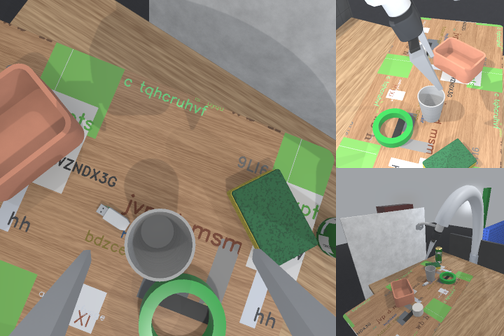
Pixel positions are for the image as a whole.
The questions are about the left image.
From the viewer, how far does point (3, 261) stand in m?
0.320

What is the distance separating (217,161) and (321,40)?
42.3 cm

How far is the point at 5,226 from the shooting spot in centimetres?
32.4

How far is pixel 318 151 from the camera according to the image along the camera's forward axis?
0.365m

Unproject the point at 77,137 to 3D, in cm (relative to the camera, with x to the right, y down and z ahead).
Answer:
(-11.5, -3.9, 31.7)

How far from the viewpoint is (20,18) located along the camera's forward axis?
1.159 ft

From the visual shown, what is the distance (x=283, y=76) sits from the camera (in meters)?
0.718

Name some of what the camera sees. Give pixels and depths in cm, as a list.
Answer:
- bin (4, 136): 33.1 cm
- cup (160, 245): 33.3 cm
- sponge (272, 217): 32.3 cm
- plug (113, 217): 32.6 cm

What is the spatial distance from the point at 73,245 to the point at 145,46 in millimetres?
294

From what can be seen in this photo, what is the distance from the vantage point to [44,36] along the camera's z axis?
353mm

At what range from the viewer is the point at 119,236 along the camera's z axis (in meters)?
0.334

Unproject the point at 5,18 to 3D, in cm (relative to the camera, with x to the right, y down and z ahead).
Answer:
(-82.3, -75.5, 124.8)

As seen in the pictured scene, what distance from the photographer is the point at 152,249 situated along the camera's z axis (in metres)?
0.323

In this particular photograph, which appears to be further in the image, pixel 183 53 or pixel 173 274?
pixel 183 53

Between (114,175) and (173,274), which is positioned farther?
(114,175)

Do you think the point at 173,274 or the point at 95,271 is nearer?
the point at 173,274

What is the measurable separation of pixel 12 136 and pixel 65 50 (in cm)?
14.0

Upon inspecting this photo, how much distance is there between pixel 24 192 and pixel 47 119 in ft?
0.339
